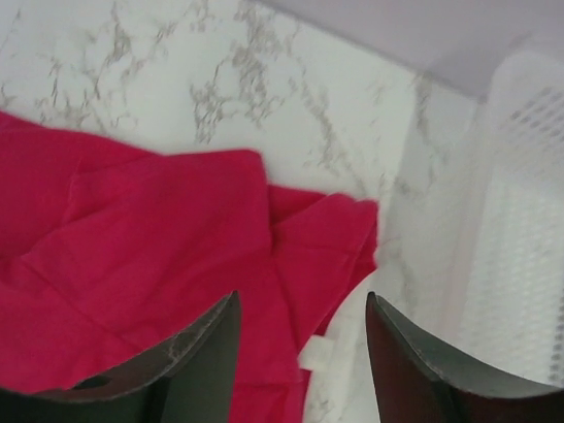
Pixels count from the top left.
Question: Moving forward 0.1m along where it's aimed, does the hand stay short of the white tag seen at (319, 356)? (yes/no)
Answer: No.

Question: Side of the white tag seen at (319, 356) with respect to the end effector: left or right?
Answer: Right.

